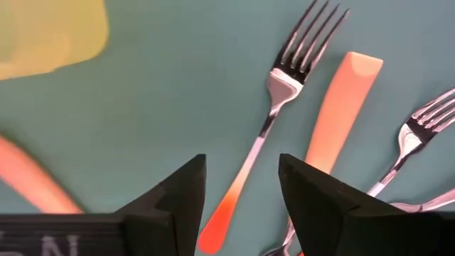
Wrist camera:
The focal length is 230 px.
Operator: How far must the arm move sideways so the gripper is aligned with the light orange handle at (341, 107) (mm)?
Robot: From here, 55 millimeters to the right.
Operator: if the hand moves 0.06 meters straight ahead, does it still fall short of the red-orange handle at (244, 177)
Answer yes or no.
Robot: No.
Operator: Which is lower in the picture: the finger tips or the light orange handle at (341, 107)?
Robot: In the picture, the finger tips appear lower than the light orange handle at (341, 107).
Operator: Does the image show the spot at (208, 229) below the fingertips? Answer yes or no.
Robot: Yes.
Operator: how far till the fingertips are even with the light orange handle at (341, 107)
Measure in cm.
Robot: About 3.1 centimeters.
